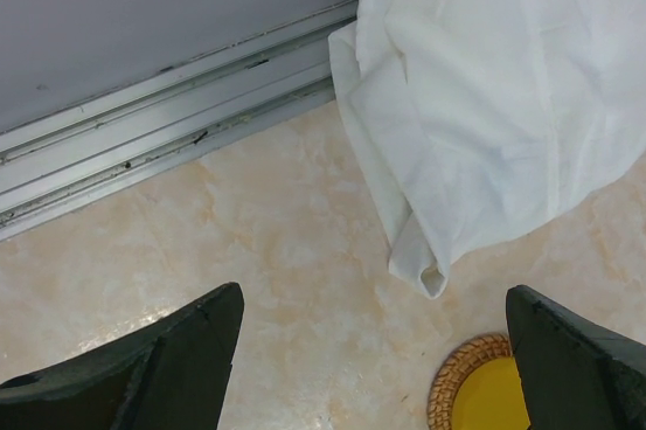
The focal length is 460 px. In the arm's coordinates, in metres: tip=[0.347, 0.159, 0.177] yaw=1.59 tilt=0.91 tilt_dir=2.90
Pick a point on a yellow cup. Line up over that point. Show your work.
Yellow cup: at (497, 428)
Where the gripper would land: (303, 267)
Error right in the picture ≈ 0.108 m
Error up in the picture ≈ -0.097 m
Picture right, in the arm's axes = (cos(yaw), sin(yaw)) = (cos(1.59), sin(1.59)) = (-0.019, 1.000)
Picture up, in the arm's axes = (-sin(yaw), cos(yaw)) = (-1.000, -0.019)
Move = error right * picture right + error up * picture up = 0.108 * (-0.019, 1.000) + (-0.097) * (-1.000, -0.019) = (0.095, 0.110) m
Goal = tip + move = (0.347, 0.159) + (0.095, 0.110) = (0.442, 0.269) m
Distance to move = sqrt(0.095^2 + 0.110^2) = 0.145 m
Lined up before moving (within 0.02 m)? 0.145 >= 0.02, so no
